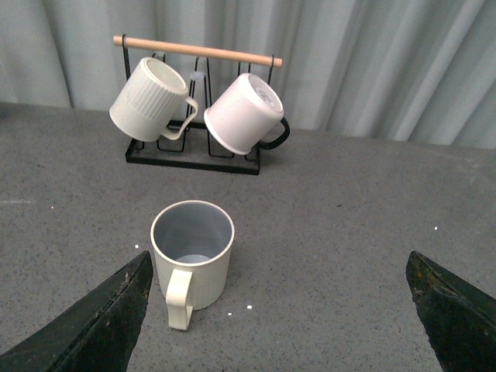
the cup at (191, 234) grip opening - 6.9 centimetres
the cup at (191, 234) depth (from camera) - 36.5 centimetres
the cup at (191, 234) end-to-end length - 11.7 centimetres
